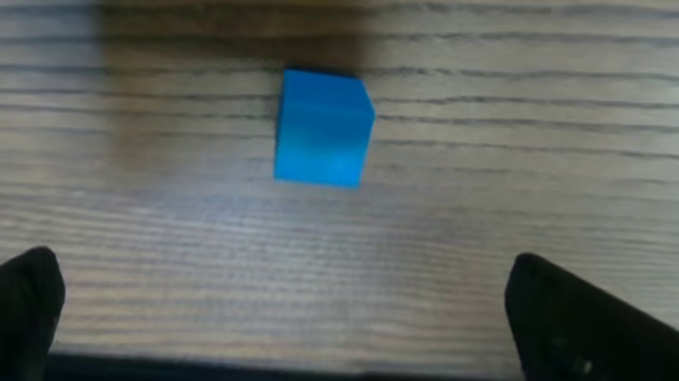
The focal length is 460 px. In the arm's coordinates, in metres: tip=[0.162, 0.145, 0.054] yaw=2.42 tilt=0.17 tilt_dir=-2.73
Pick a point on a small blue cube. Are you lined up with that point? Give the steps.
Small blue cube: pixel (323, 148)
Where the gripper would land: (285, 167)
Gap right in the image ~ 0.011 m
Gap up in the image ~ 0.007 m
Image right, in the arm's axes = (cos(yaw), sin(yaw)) = (cos(2.42), sin(2.42)) = (-0.751, 0.661)
Image up, in the arm's axes = (-sin(yaw), cos(yaw)) = (-0.661, -0.751)
Move = gap right * image right + gap up * image up = 0.011 * (-0.751, 0.661) + 0.007 * (-0.661, -0.751) = (-0.013, 0.002) m
New position = tip + move = (0.162, 0.145) + (-0.013, 0.002) = (0.149, 0.147) m
Distance to move = sqrt((-0.013)**2 + 0.002**2) = 0.013 m
Lined up (within 0.02 m)? 0.013 < 0.02, so yes
